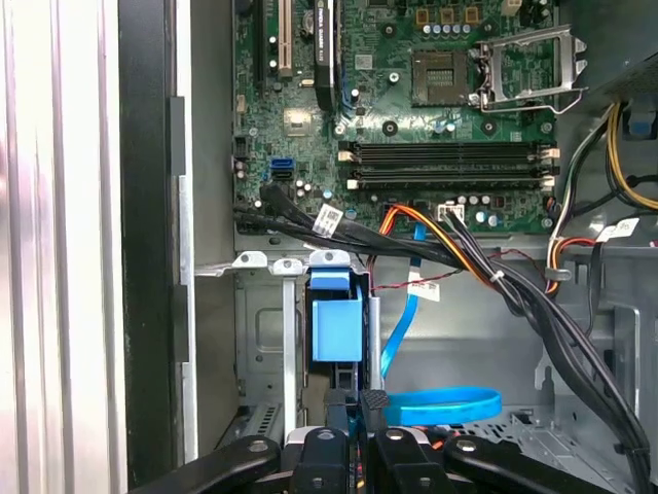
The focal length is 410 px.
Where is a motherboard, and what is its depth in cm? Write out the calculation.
Position in the image: (360, 115)
Edges: (234, 117), (553, 117)
Apparent span = 553 - 234 = 319 px
True span: about 24.1 cm
Distance = focal length * true span / apparent span = 410 * 24.1 / 319 = 31.0 cm
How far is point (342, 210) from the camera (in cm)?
31.2
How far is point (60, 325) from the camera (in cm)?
34.3
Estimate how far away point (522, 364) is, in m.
0.327
